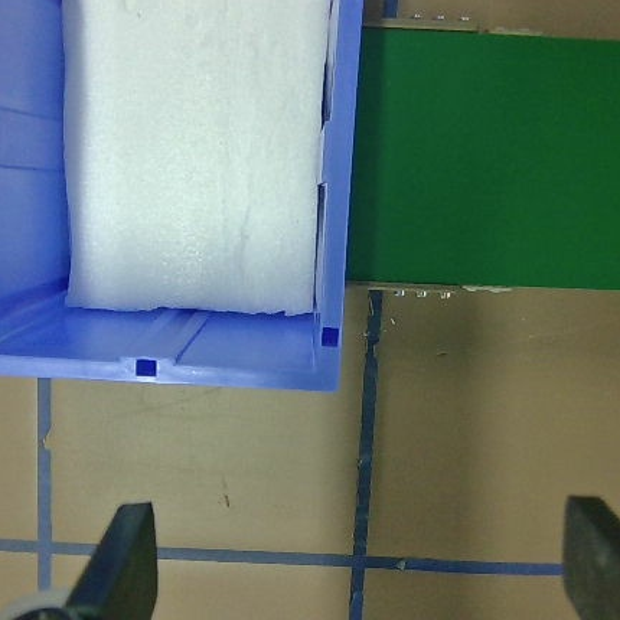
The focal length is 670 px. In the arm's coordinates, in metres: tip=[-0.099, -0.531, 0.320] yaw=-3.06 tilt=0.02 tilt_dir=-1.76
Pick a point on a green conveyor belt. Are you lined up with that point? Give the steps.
Green conveyor belt: at (524, 162)
Spot straight below the gripper: (326, 354)
Gap right in the picture ≈ 0.123 m
Gap up in the picture ≈ 0.100 m
Picture right, in the arm's axes = (cos(yaw), sin(yaw)) = (cos(-3.06), sin(-3.06)) = (-0.997, -0.082)
Picture up, in the arm's axes = (-sin(yaw), cos(yaw)) = (0.082, -0.997)
Move = gap right · picture right + gap up · picture up = 0.123 · (-0.997, -0.082) + 0.100 · (0.082, -0.997) = (-0.114, -0.110) m
New position = tip + move = (-0.099, -0.531) + (-0.114, -0.110) = (-0.213, -0.641) m
Distance to move = √((-0.114)² + (-0.110)²) = 0.158 m
Lined up (within 0.02 m)? 0.158 ≥ 0.02, so no
